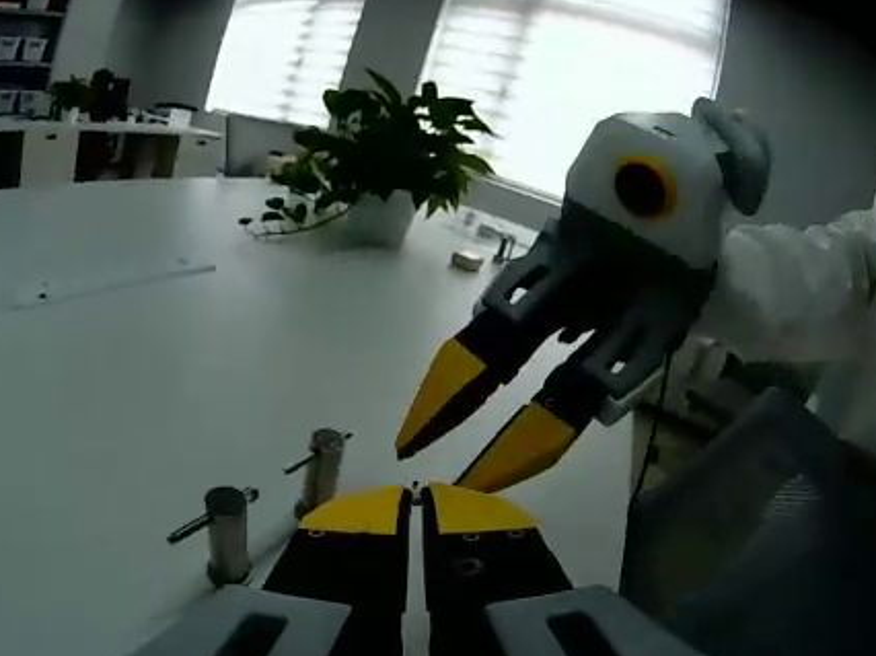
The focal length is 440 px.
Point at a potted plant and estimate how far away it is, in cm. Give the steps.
Location: (395, 155)
Endpoints: (304, 150), (492, 170)
Apparent size = √((492 − 304)² + (170 − 150)²) = 189 px
Physical size ≈ 37.8 cm
Depth = focal length × physical size / apparent size = 440 × 37.8 / 189 = 88.0 cm
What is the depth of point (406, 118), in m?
0.84
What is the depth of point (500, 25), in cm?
226.7
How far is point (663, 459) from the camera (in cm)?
167.7
